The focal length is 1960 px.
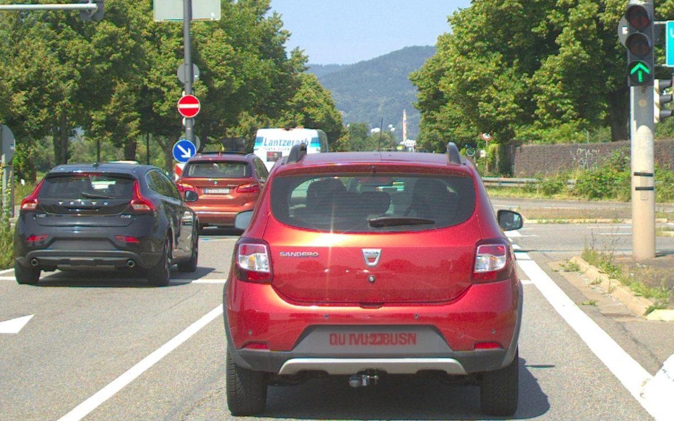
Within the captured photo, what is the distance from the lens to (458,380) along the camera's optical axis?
1064 cm

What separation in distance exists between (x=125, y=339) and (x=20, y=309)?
3.05 metres

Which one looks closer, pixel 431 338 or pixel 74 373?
pixel 431 338

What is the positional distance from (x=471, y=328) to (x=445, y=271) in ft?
1.10

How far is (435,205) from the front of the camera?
10.8m

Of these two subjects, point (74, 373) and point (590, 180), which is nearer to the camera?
point (74, 373)

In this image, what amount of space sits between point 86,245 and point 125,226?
1.57 ft

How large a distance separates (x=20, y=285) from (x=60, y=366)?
27.8 ft

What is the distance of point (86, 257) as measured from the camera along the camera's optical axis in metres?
21.8

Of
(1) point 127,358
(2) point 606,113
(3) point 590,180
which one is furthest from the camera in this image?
(2) point 606,113

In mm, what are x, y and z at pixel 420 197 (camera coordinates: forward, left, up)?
(10866, -466, 69)

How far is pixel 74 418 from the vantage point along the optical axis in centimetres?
1139

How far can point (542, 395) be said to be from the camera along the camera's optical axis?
12.7 metres

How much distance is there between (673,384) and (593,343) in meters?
2.73

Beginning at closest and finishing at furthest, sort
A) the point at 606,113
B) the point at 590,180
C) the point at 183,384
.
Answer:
the point at 183,384 < the point at 590,180 < the point at 606,113

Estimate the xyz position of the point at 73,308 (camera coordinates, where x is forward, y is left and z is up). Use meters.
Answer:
(19.25, 2.57, -0.95)

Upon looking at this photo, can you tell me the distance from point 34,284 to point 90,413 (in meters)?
11.2

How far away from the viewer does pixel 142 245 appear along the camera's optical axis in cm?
2174

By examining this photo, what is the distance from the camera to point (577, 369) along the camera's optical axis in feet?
46.2

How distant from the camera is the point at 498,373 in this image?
10647 mm

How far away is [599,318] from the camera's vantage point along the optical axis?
60.7 ft

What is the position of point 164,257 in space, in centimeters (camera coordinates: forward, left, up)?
(2198, 192, -52)

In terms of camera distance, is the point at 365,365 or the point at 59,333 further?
the point at 59,333
